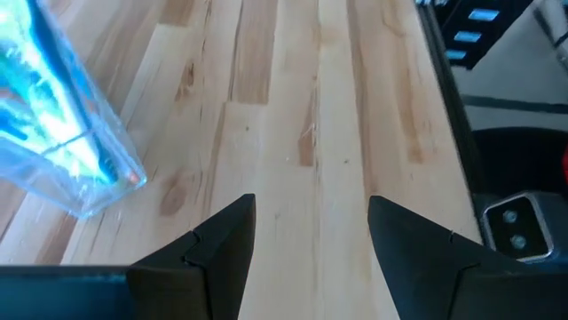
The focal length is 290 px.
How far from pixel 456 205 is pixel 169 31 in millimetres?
335

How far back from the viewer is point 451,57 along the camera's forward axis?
1.854ft

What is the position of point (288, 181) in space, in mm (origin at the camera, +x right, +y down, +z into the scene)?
(3, 16, 241)

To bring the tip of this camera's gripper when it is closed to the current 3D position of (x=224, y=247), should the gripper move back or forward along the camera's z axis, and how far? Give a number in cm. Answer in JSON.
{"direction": "back", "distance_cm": 4.0}

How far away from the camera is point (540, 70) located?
1681 mm

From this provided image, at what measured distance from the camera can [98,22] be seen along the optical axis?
12.25 inches

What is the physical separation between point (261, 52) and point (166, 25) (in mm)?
112

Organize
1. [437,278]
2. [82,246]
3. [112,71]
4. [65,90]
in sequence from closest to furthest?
[437,278], [65,90], [82,246], [112,71]

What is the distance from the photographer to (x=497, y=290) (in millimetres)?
49

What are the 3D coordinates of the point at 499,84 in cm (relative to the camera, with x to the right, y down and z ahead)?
(119.1, -43.8, 158.7)

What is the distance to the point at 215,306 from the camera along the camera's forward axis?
0.065m

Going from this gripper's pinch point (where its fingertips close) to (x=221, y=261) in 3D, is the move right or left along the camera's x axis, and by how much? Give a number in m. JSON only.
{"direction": "left", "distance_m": 0.025}

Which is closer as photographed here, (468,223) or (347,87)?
(468,223)

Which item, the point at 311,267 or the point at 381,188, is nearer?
the point at 311,267

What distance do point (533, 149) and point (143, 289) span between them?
672mm

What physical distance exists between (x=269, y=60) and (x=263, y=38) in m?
0.034

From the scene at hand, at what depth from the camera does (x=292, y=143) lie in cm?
26.0

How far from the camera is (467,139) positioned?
280mm

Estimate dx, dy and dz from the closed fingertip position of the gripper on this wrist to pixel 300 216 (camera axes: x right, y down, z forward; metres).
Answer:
(0.001, 0.023, 0.117)

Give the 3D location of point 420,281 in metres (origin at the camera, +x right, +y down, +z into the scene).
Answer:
(0.034, 0.030, 0.072)

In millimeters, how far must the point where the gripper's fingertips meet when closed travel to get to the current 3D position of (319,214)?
122

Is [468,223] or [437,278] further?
[468,223]

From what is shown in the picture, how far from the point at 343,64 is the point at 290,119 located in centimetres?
9.8

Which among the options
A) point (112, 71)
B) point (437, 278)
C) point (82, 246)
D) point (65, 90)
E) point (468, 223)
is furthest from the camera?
point (112, 71)

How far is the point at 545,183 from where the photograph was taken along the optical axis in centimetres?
49.8

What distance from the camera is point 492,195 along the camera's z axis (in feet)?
0.817

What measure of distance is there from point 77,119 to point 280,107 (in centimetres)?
16.2
